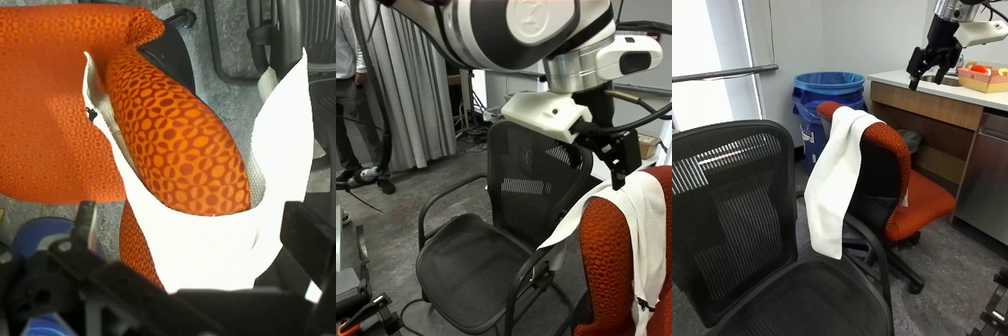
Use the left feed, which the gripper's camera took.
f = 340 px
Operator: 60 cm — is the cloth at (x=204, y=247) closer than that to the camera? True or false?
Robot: True.
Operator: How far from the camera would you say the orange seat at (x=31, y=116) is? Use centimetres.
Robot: 77.5 cm.
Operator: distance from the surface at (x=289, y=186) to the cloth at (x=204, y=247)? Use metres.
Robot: 0.146 m.
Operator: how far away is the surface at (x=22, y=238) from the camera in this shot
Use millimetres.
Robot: 1583 mm.
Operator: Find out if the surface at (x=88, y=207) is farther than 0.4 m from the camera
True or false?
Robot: False.
